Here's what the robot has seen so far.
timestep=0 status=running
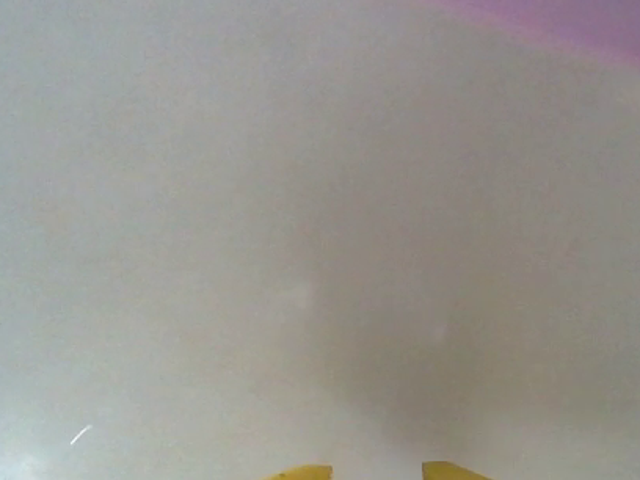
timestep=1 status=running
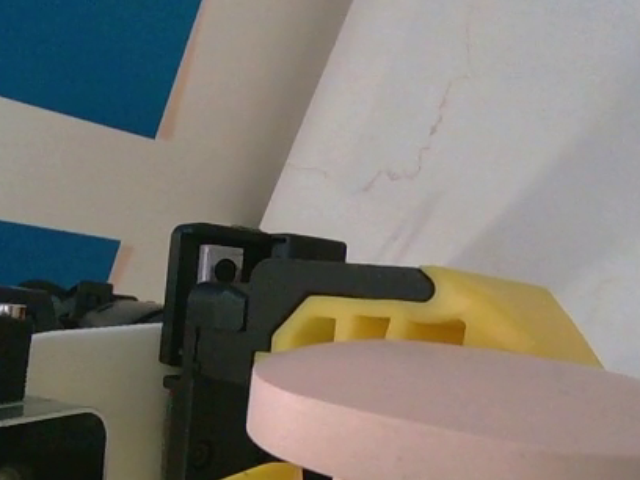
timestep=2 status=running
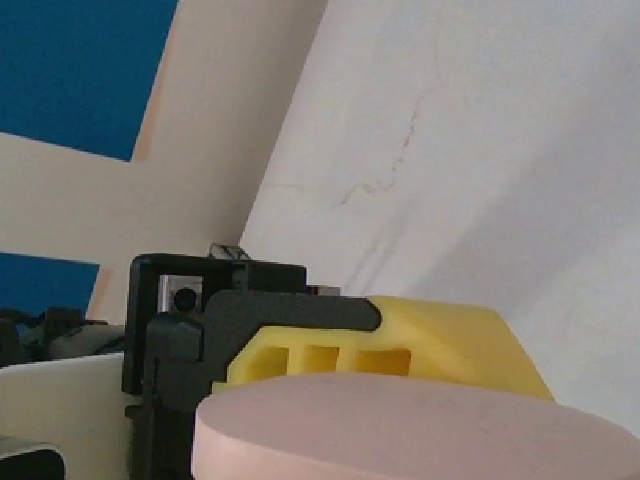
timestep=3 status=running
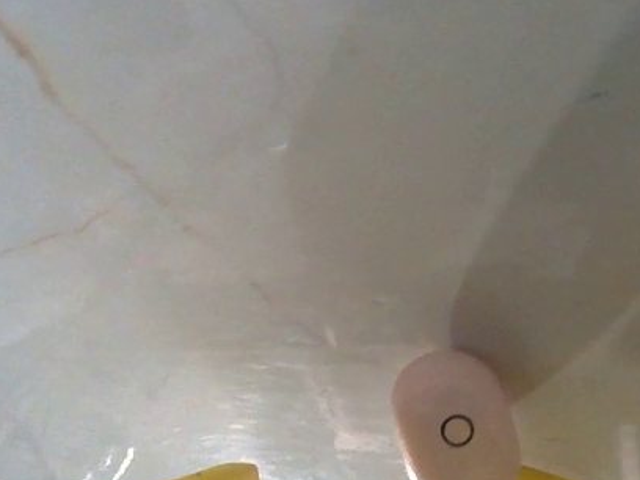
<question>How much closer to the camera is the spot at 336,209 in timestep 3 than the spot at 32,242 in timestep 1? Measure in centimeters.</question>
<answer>59.6 centimetres</answer>
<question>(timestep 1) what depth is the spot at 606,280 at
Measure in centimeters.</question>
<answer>approximately 37.4 centimetres</answer>
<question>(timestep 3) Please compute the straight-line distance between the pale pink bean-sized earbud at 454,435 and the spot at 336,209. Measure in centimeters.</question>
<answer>approximately 3.3 centimetres</answer>
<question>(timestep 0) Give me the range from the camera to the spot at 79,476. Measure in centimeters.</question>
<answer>approximately 13.1 centimetres</answer>
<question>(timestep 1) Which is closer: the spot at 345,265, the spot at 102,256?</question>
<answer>the spot at 345,265</answer>
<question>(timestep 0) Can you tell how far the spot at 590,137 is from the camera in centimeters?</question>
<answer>approximately 7.7 centimetres</answer>
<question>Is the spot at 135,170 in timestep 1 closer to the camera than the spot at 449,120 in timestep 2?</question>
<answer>nope</answer>
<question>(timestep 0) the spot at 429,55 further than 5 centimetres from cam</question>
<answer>yep</answer>
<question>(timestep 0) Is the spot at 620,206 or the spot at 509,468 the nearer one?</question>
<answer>the spot at 620,206</answer>
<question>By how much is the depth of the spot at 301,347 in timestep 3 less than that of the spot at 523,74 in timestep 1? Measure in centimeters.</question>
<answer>36.2 centimetres</answer>
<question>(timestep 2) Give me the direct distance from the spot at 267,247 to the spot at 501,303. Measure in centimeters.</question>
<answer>approximately 31.9 centimetres</answer>
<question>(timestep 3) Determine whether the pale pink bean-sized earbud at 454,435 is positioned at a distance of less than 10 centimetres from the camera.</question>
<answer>yep</answer>
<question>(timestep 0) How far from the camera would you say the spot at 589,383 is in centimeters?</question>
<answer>approximately 9.1 centimetres</answer>
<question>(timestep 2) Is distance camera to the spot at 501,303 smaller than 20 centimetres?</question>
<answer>nope</answer>
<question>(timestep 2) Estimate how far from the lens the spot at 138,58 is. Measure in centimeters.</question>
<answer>approximately 64.4 centimetres</answer>
